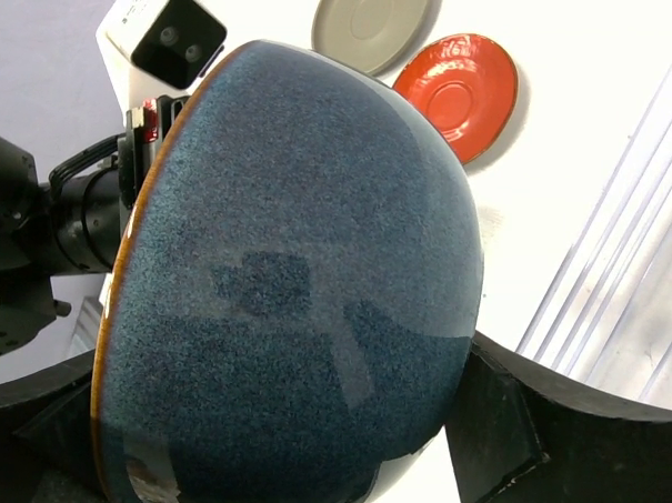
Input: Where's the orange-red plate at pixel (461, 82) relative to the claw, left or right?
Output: right
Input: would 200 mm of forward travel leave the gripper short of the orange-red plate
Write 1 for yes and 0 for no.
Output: 1
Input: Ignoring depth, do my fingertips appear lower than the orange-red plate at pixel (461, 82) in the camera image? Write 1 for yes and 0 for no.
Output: 1
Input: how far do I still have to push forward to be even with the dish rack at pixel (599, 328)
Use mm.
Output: 80
